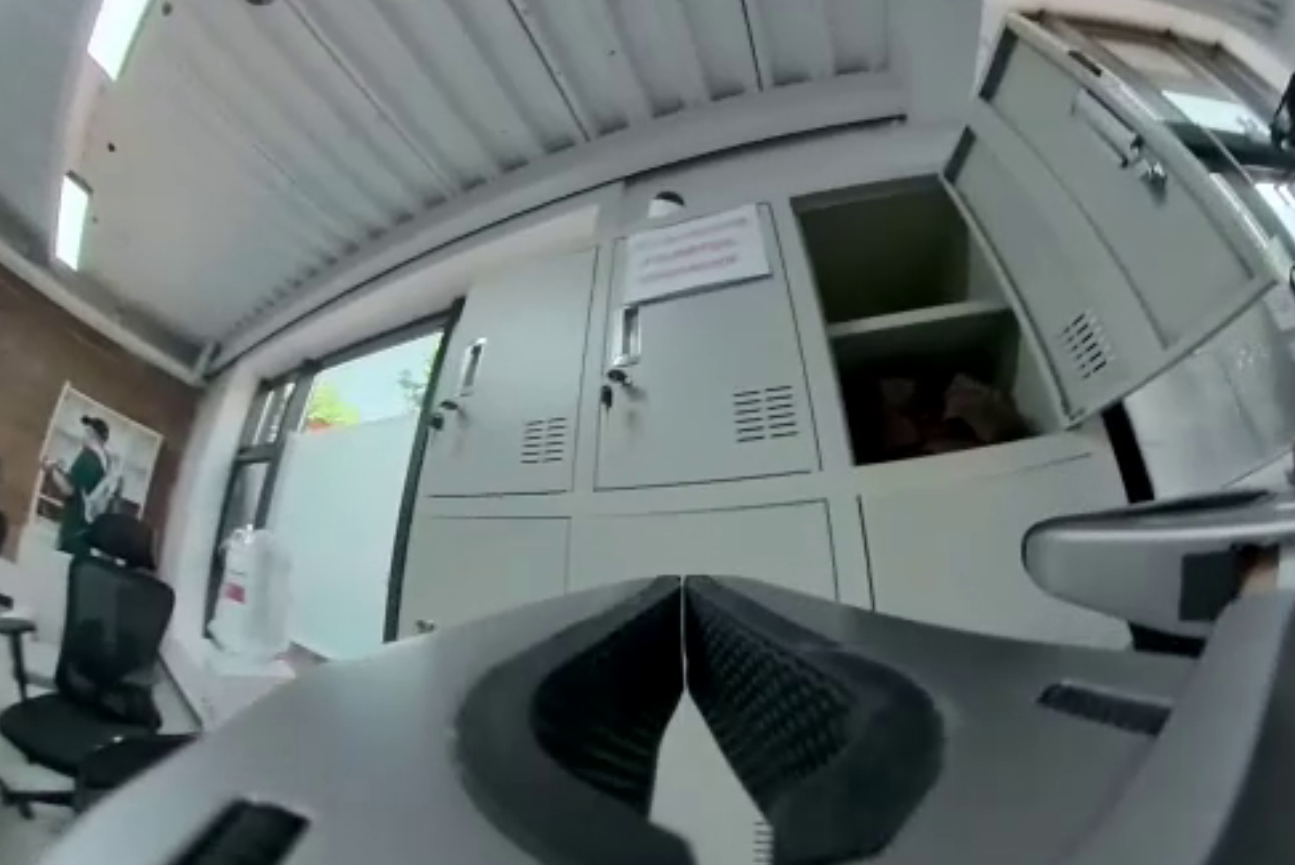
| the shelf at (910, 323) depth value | 49.0 centimetres |
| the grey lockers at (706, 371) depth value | 48.5 centimetres |
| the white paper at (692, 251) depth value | 57.7 centimetres |
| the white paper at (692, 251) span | 21.1 centimetres |
